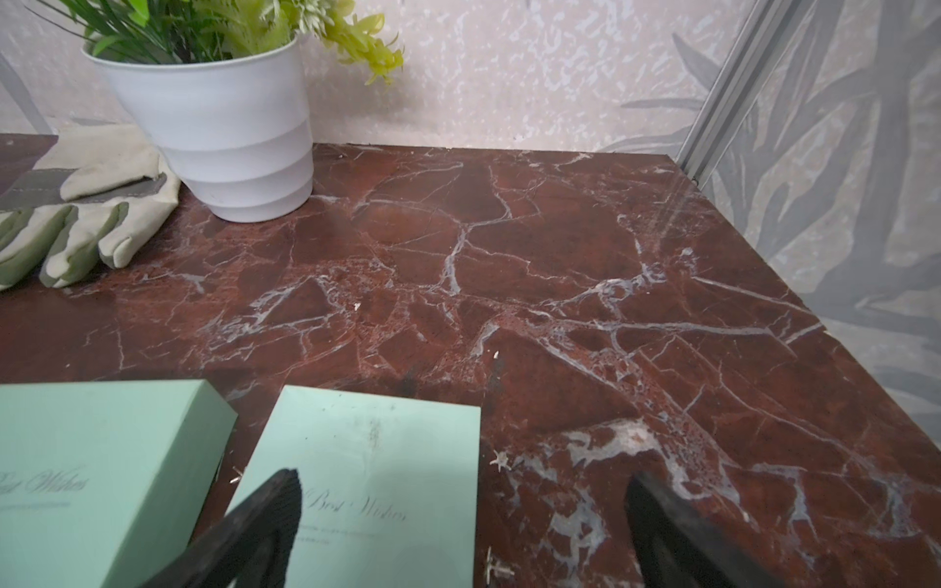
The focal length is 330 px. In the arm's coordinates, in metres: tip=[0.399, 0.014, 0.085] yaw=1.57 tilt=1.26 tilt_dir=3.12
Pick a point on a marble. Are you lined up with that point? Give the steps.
Marble: pixel (547, 288)
Where the gripper would land if it went straight down: (457, 524)
Gap right in the picture ~ 0.068 m
Gap up in the picture ~ 0.153 m
Picture right, in the arm's axes = (cos(yaw), sin(yaw)) = (cos(1.57), sin(1.57)) = (0.001, 1.000)
Picture up, in the arm's axes = (-sin(yaw), cos(yaw)) = (-1.000, 0.001)
Move = gap right * picture right + gap up * picture up = 0.068 * (0.001, 1.000) + 0.153 * (-1.000, 0.001) = (-0.153, 0.068) m
Target = tip + move = (0.399, 0.014) + (-0.153, 0.068) = (0.246, 0.082) m
Distance to move = sqrt((-0.153)**2 + 0.068**2) = 0.167 m
Lined up (within 0.02 m)? 0.167 >= 0.02, so no
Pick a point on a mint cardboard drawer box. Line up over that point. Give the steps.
Mint cardboard drawer box: pixel (109, 450)
Where the gripper would land if it went straight down: (457, 524)
Gap right in the picture ~ -0.141 m
Gap up in the picture ~ 0.021 m
Picture right, in the arm's axes = (cos(yaw), sin(yaw)) = (cos(1.57), sin(1.57)) = (0.001, 1.000)
Picture up, in the arm's axes = (-sin(yaw), cos(yaw)) = (-1.000, 0.001)
Move = gap right * picture right + gap up * picture up = -0.141 * (0.001, 1.000) + 0.021 * (-1.000, 0.001) = (-0.021, -0.141) m
Target = tip + move = (0.399, 0.014) + (-0.021, -0.141) = (0.378, -0.127) m
Distance to move = sqrt((-0.021)**2 + (-0.141)**2) = 0.143 m
Lined up before the move (within 0.02 m)? 0.143 >= 0.02, so no
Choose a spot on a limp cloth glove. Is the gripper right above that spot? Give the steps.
Limp cloth glove: pixel (103, 166)
Where the gripper would land if it went straight down: (457, 524)
Gap right in the picture ~ -0.326 m
Gap up in the picture ~ 0.258 m
Picture right, in the arm's axes = (cos(yaw), sin(yaw)) = (cos(1.57), sin(1.57)) = (0.001, 1.000)
Picture up, in the arm's axes = (-sin(yaw), cos(yaw)) = (-1.000, 0.001)
Move = gap right * picture right + gap up * picture up = -0.326 * (0.001, 1.000) + 0.258 * (-1.000, 0.001) = (-0.258, -0.326) m
Target = tip + move = (0.399, 0.014) + (-0.258, -0.326) = (0.141, -0.312) m
Distance to move = sqrt((-0.258)**2 + (-0.326)**2) = 0.416 m
Lined up (within 0.02 m)? 0.416 >= 0.02, so no
